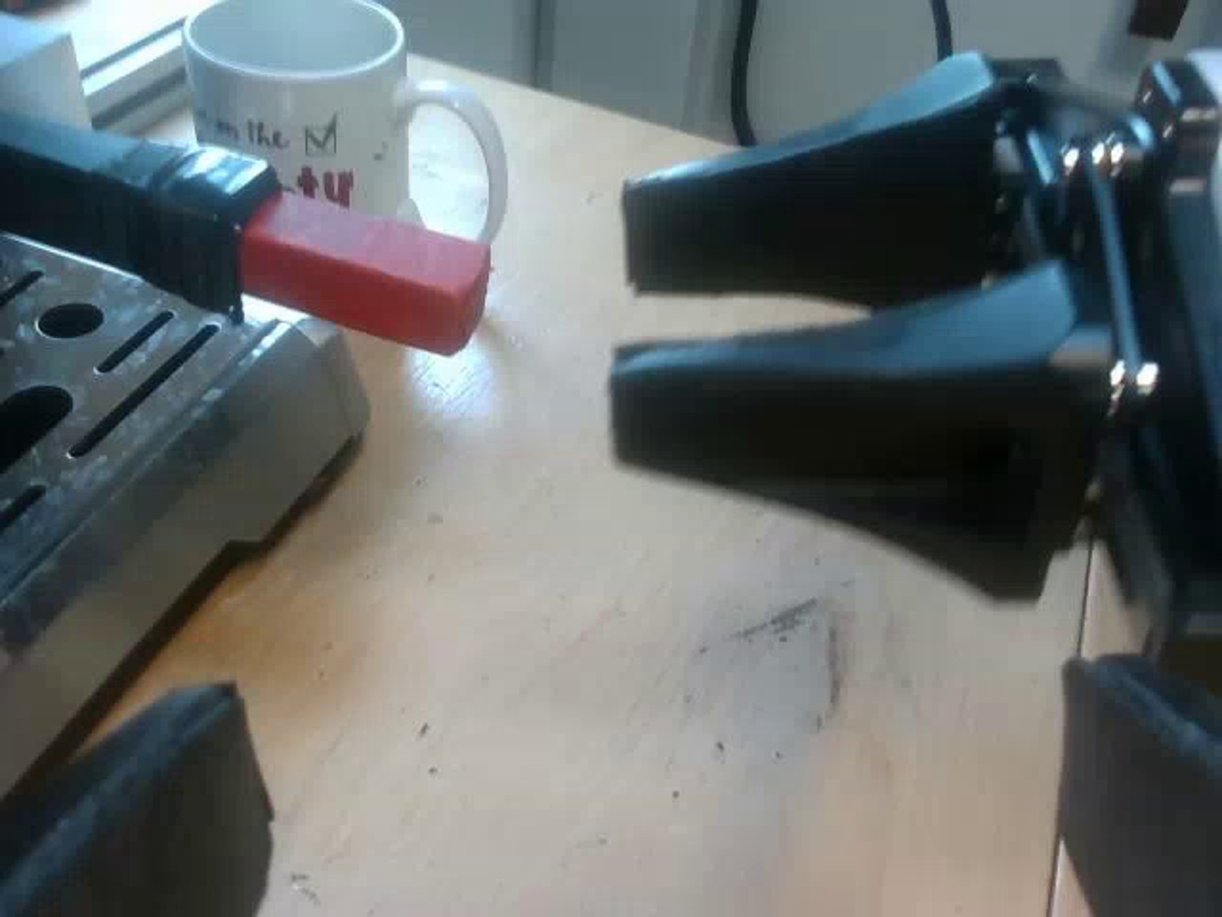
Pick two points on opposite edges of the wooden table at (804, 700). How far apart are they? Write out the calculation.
Real span: about 25.1 cm
Opposite edges: (357, 458), (1053, 834)
Span in the image = sqrt((1053 - 357)^2 + (834 - 458)^2) = 791 px
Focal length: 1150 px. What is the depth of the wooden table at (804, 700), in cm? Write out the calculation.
Distance from the camera = focal length * real span / span in the image = 1150 * 25.1 / 791 = 36.5 cm
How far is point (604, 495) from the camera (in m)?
0.407
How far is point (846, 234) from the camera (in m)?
0.231
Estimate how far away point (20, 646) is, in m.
0.273
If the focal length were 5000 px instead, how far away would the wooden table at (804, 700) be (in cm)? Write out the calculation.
Distance from the camera = focal length * real span / span in the image = 5000 * 25.1 / 791 = 158.7 cm
